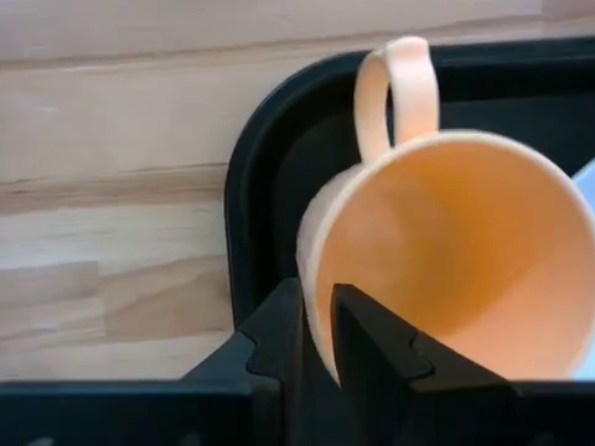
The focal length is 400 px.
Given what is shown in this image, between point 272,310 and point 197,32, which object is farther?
point 197,32

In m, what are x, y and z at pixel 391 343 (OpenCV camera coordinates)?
(0.016, 0.021, 0.070)

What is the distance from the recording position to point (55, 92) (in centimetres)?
19.1

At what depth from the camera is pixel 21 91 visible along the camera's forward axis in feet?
0.622

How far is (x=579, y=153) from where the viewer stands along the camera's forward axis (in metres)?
0.220

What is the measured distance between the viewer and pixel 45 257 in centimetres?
19.9

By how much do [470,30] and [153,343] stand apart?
9.13 inches

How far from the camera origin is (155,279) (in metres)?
0.207

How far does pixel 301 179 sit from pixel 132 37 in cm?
10.8

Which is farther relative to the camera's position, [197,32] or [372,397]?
[197,32]

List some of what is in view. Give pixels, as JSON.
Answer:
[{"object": "cup", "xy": [462, 253]}]

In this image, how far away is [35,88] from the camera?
0.190 metres

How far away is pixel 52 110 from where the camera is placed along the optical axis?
0.192 metres

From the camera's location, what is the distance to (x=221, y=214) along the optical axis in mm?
206

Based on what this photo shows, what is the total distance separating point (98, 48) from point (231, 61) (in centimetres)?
6.4

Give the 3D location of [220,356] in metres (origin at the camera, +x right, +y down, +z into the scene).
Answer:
(-0.013, 0.022, 0.064)

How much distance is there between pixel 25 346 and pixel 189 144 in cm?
13.8
